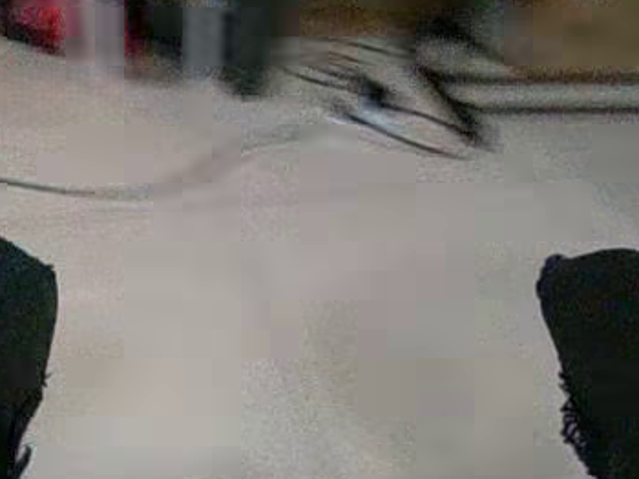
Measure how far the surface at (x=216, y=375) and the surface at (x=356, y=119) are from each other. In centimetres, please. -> 62.3
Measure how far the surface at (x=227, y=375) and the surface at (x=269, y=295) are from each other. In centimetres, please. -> 14.9
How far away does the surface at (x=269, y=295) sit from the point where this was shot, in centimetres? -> 100.7
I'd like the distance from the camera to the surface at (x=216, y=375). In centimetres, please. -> 89.1
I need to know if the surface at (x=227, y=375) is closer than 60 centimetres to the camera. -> no
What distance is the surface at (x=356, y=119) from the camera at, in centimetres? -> 134.9
